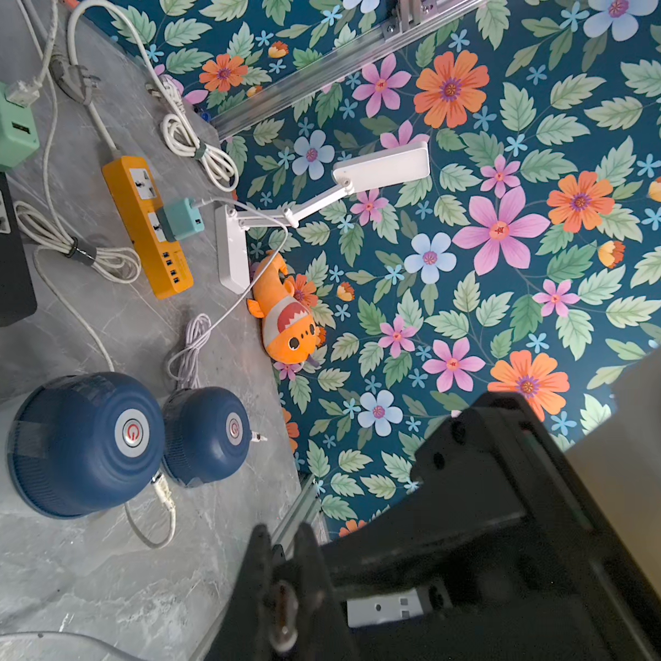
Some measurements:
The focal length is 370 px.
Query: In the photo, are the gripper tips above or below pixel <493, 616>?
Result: above
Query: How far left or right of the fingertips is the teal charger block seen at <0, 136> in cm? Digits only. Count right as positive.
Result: -19.8
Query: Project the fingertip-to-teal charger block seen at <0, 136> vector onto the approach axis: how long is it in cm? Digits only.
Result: 22.2
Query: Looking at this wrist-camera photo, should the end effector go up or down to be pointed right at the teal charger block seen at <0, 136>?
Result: up
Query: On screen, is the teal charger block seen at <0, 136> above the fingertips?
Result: yes
